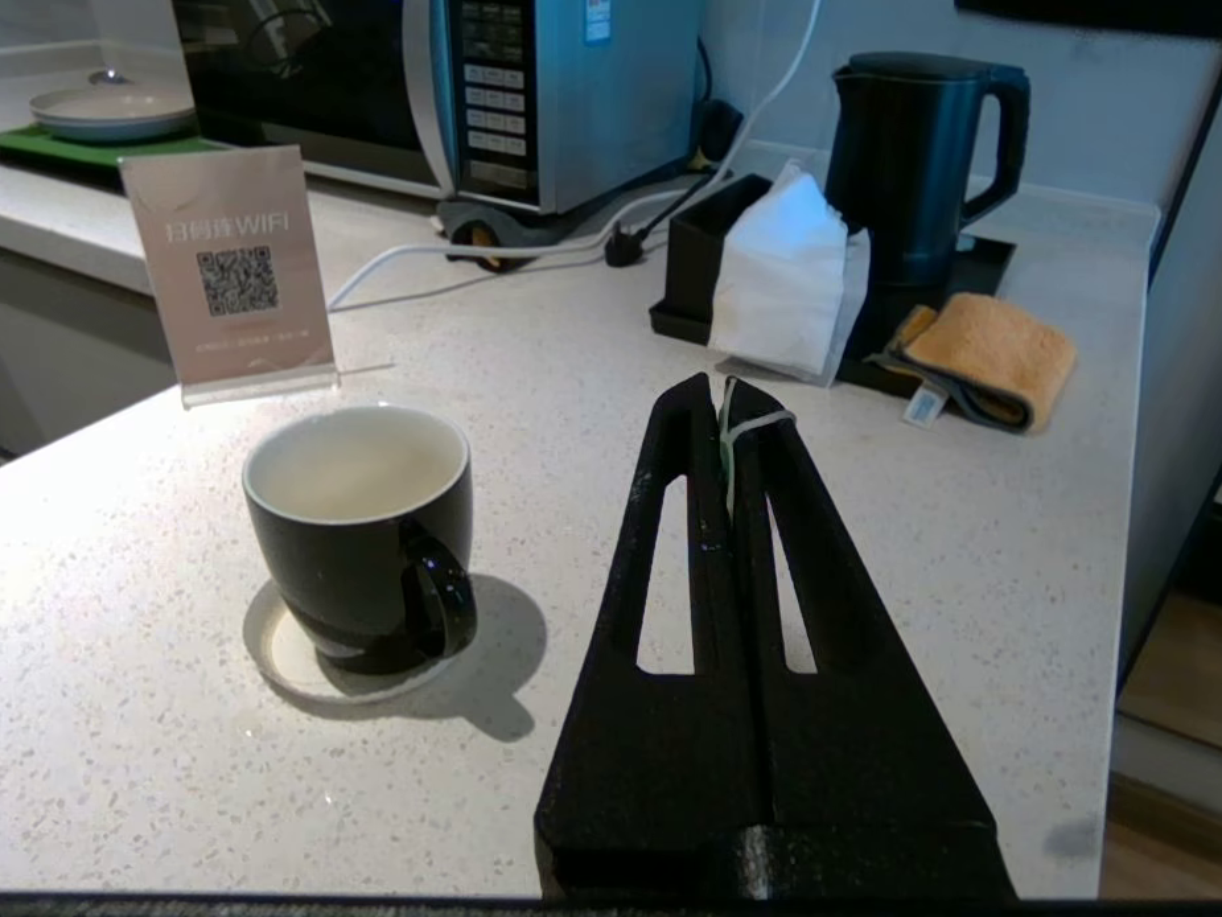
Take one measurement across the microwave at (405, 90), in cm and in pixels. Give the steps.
True size: about 56.2 cm
Endpoints: (192, 90), (695, 90)
Apparent size = 695 - 192 = 503 px
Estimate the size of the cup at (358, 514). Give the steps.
True size: about 11.7 cm
Endpoints: (354, 408), (365, 672)
Apparent size = sqrt((365 - 354)^2 + (672 - 408)^2) = 264 px
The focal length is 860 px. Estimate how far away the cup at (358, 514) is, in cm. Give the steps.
Depth = focal length * true size / apparent size = 860 * 11.7 / 264 = 38.1 cm
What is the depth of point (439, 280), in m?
0.754
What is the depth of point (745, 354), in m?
0.614
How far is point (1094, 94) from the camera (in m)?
0.870
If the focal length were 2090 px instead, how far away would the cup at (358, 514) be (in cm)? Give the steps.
Depth = focal length * true size / apparent size = 2090 * 11.7 / 264 = 92.6 cm
